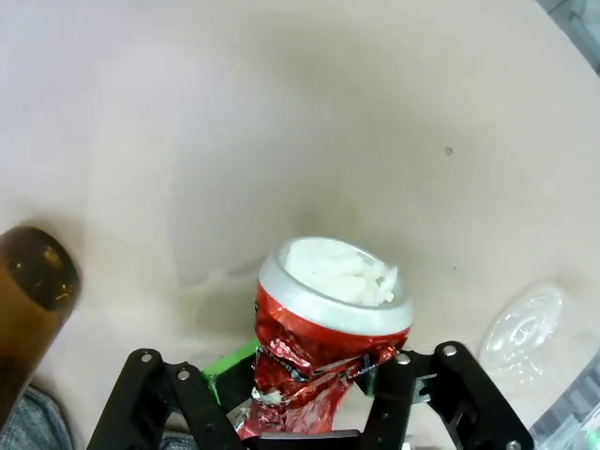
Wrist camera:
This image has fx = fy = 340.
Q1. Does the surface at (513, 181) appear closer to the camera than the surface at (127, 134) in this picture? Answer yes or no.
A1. No

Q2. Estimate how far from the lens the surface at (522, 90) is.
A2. 13.2 cm

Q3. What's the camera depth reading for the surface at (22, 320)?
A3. 10.1 cm

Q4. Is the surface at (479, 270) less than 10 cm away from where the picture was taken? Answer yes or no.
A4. No

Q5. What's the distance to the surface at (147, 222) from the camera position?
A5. 13.9 cm

